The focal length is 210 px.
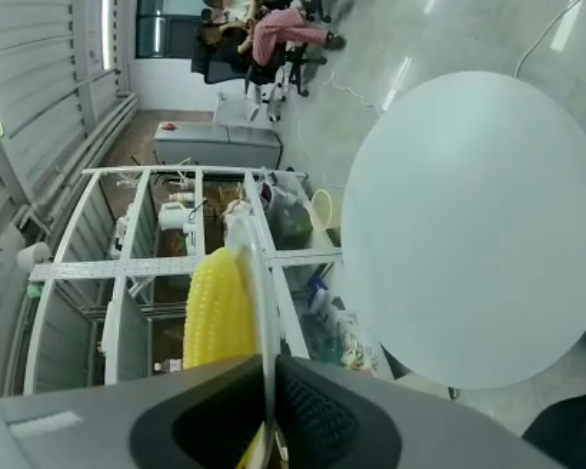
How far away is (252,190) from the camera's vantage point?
163.8cm

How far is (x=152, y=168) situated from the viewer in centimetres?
147.8

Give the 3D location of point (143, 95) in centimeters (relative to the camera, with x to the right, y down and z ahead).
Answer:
(-303.6, -299.8, 353.4)

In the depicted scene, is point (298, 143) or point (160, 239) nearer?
point (160, 239)

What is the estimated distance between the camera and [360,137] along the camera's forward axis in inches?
53.18

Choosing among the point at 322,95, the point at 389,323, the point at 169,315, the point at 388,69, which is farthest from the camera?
the point at 322,95

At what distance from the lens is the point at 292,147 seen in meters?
2.320

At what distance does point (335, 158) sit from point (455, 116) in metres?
1.427

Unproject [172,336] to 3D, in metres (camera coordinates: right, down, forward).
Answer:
(-0.842, 0.714, 1.283)

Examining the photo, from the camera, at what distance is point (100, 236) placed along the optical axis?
4.470 ft

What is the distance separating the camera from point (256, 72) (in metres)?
1.662

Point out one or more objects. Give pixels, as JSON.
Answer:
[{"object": "plate", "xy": [259, 265]}]

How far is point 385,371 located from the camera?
955mm

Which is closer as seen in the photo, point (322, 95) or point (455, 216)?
point (455, 216)

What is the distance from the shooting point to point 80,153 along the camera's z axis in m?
1.799

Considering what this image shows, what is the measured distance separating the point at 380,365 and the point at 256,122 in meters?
3.066

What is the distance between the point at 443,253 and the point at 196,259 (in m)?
1.076

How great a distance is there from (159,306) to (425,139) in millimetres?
1685
